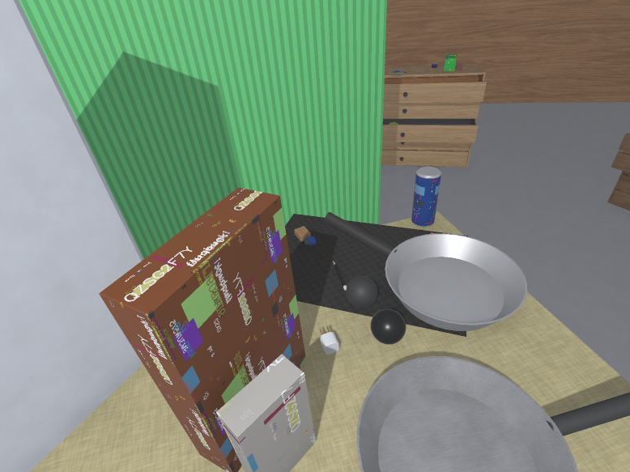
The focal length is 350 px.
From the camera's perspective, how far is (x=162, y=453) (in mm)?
471

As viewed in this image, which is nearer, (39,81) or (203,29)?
(39,81)

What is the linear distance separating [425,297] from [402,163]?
2078 mm

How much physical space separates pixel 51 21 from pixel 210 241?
772mm

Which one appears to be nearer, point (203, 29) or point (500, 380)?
point (500, 380)

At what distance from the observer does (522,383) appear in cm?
51.1

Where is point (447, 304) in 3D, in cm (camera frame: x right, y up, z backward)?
(23.7, -12.3, -63.4)

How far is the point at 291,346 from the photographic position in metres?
0.51

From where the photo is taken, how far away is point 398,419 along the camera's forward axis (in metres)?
0.48

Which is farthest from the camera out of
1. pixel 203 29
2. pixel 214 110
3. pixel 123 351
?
pixel 214 110

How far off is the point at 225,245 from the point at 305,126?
78.0 cm

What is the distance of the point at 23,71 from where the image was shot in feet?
1.18

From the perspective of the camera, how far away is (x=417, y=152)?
8.210 feet

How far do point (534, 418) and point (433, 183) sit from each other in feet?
1.54

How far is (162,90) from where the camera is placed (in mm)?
875

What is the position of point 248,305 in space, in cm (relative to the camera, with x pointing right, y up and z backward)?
(-7.3, -7.6, -38.3)

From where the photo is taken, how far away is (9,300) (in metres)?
0.40
